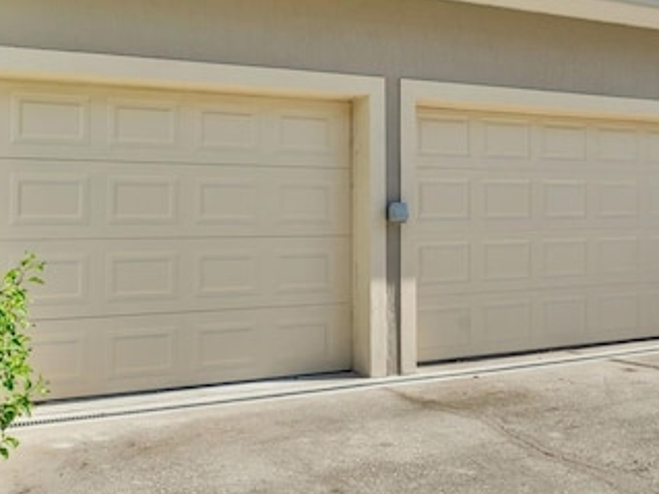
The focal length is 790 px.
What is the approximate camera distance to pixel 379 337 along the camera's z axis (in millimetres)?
5938

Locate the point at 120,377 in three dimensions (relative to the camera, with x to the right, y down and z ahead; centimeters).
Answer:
(-139, 87, 550)

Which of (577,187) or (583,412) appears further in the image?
(577,187)

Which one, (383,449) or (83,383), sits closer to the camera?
(383,449)

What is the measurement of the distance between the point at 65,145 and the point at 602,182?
4545mm

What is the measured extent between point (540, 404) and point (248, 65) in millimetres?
3029

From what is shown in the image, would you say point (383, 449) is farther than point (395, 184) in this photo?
No

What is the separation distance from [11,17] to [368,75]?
94.6 inches

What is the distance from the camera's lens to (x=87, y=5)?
509cm

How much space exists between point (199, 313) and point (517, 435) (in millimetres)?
2384

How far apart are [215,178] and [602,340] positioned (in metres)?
3.84

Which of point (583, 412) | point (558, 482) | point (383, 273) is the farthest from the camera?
point (383, 273)

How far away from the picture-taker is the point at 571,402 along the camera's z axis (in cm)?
517

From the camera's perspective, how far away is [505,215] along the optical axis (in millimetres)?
6612

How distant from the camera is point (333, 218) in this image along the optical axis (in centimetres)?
603

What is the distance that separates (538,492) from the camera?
360cm

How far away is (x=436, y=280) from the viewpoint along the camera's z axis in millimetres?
6376

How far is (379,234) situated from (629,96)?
109 inches

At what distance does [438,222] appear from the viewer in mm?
6352

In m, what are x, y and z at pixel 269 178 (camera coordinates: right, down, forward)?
(-0.43, -0.50, 5.81)

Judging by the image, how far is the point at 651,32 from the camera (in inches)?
269

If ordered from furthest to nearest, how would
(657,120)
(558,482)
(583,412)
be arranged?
(657,120) > (583,412) > (558,482)

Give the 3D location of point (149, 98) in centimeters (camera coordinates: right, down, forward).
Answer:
(-121, -101, 543)
